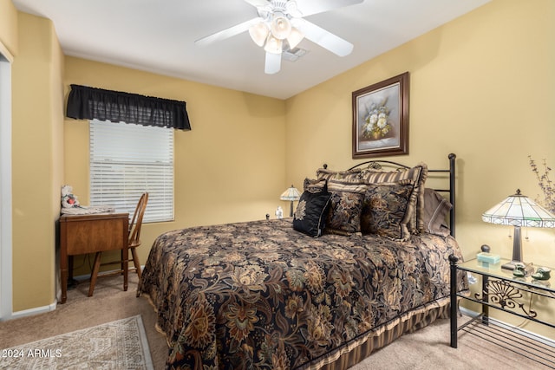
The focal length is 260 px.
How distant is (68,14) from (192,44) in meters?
1.05

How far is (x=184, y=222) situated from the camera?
3717mm

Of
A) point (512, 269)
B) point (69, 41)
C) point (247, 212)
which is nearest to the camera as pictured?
point (512, 269)

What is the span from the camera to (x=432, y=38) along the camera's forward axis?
2490 mm

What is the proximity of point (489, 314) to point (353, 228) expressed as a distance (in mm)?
1364

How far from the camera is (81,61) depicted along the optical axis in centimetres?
304

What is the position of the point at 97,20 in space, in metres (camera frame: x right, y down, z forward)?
(-1.64, -1.50, 2.35)

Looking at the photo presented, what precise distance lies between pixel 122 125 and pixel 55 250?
163 centimetres

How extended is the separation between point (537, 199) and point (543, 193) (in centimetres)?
6

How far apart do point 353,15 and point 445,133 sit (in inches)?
53.9

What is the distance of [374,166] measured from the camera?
3.05 m

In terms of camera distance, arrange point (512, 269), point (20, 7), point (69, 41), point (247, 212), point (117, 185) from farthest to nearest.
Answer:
point (247, 212) > point (117, 185) > point (69, 41) > point (20, 7) > point (512, 269)

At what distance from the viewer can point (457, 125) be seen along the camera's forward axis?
233 cm

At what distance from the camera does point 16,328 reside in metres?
2.07

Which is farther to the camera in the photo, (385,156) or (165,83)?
(165,83)

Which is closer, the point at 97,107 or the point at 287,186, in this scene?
the point at 97,107

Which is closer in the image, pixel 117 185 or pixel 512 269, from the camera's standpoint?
pixel 512 269

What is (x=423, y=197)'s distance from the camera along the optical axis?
2.27 meters

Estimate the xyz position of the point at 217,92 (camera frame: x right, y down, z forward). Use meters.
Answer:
(-0.93, -1.43, 3.97)

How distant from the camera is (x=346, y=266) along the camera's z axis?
1.58m

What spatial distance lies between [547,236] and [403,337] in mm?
1268

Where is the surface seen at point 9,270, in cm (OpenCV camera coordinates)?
(-228, 73, 219)

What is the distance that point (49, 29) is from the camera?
2.32m
